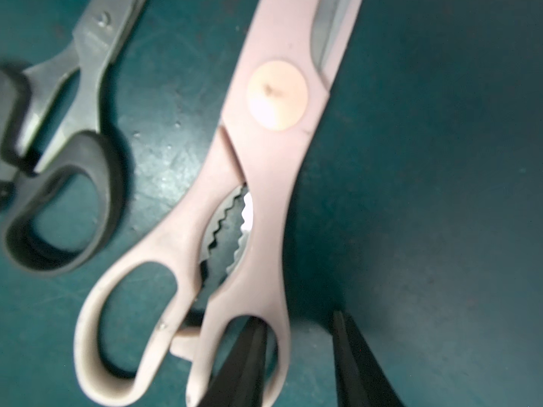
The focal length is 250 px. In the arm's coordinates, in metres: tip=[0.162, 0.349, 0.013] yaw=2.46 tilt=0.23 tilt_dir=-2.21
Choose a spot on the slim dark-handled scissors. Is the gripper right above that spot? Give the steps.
Slim dark-handled scissors: at (19, 94)
Spot straight below the gripper: (298, 328)
Gap right in the image ≈ -0.082 m
Gap up in the image ≈ 0.079 m
Image right, in the arm's axes = (cos(yaw), sin(yaw)) = (cos(2.46), sin(2.46)) = (-0.777, 0.630)
Image up, in the arm's axes = (-sin(yaw), cos(yaw)) = (-0.630, -0.777)
Move = gap right · image right + gap up · image up = -0.082 · (-0.777, 0.630) + 0.079 · (-0.630, -0.777) = (0.014, -0.113) m
Target = tip + move = (0.162, 0.349) + (0.014, -0.113) = (0.176, 0.236) m
Distance to move = √(0.014² + (-0.113)²) = 0.114 m
Lined up (within 0.02 m)? 0.114 ≥ 0.02, so no
